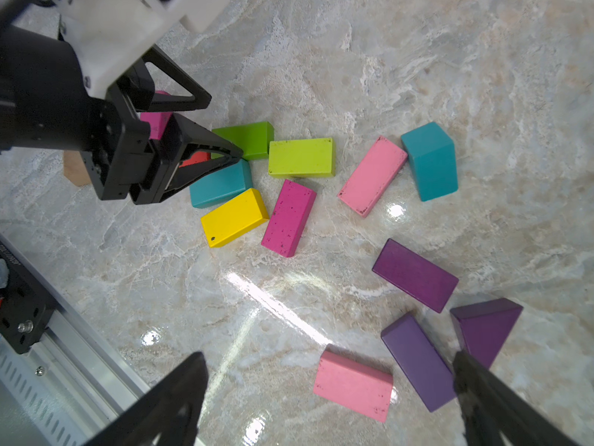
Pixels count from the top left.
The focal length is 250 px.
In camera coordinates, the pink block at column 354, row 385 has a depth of 19.9 centimeters.
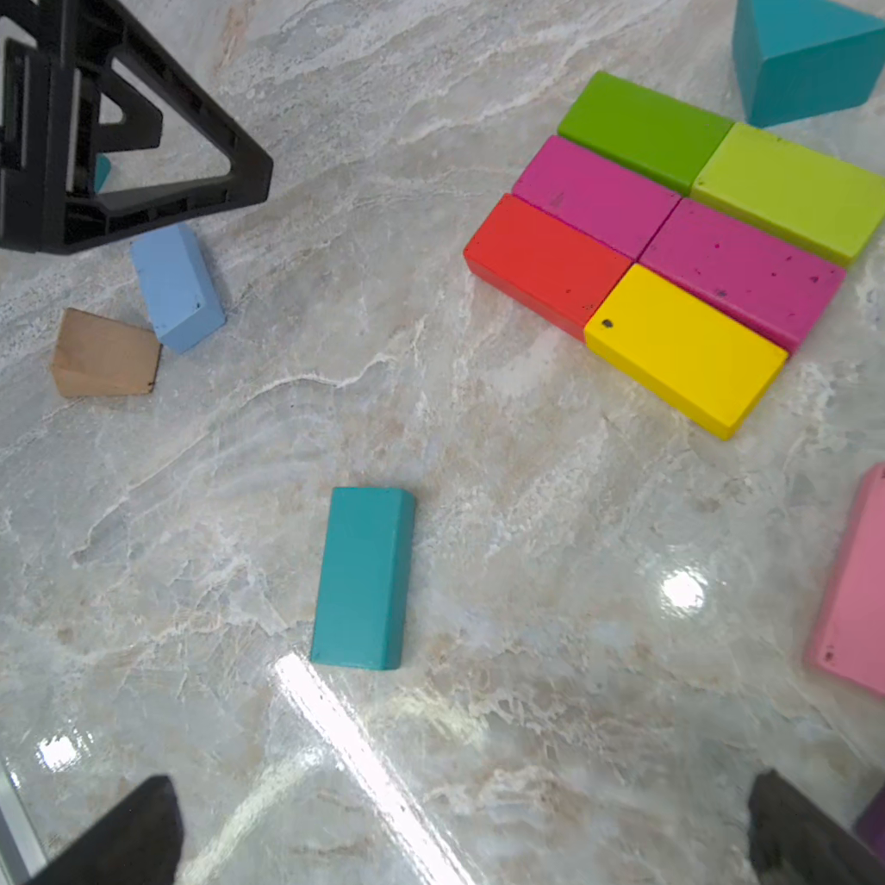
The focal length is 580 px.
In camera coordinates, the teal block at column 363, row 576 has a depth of 20.9 centimeters.
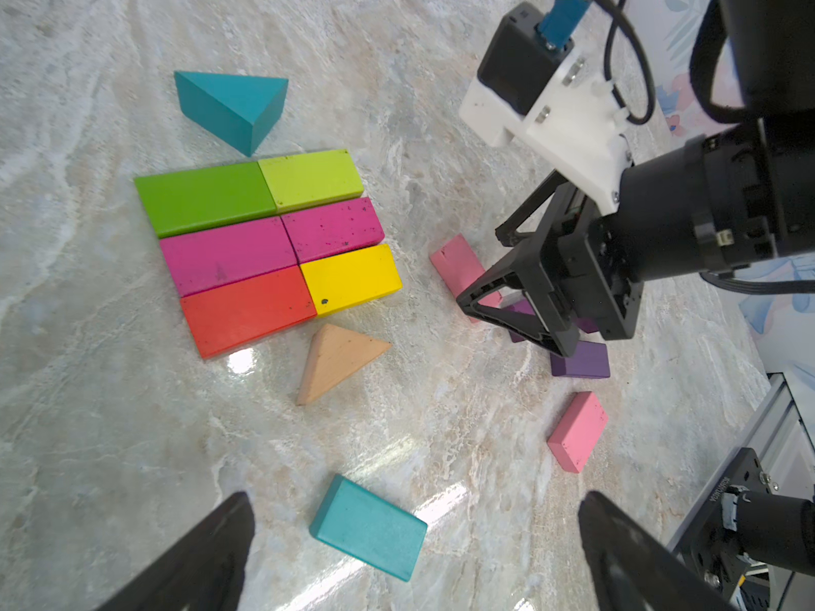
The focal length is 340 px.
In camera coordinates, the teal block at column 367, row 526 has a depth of 18.6 centimeters.
